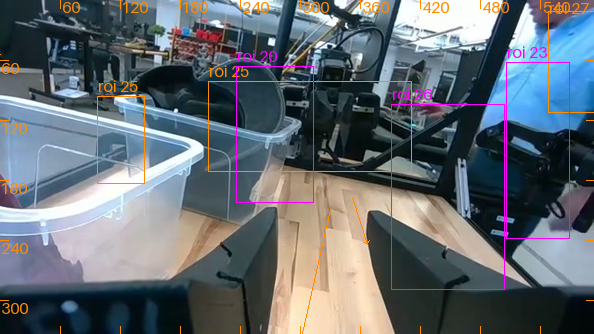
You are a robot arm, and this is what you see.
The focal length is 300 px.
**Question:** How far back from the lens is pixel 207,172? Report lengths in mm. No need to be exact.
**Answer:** 419 mm

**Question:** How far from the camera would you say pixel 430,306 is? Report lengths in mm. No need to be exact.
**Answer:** 67 mm

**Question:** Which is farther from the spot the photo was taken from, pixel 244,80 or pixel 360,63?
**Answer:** pixel 360,63

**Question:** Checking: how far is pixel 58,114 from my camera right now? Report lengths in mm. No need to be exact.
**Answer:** 312 mm

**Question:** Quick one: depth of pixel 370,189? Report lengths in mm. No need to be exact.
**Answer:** 674 mm

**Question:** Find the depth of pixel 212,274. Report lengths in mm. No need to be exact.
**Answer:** 61 mm

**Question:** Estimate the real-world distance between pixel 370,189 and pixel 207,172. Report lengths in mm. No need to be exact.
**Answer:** 387 mm

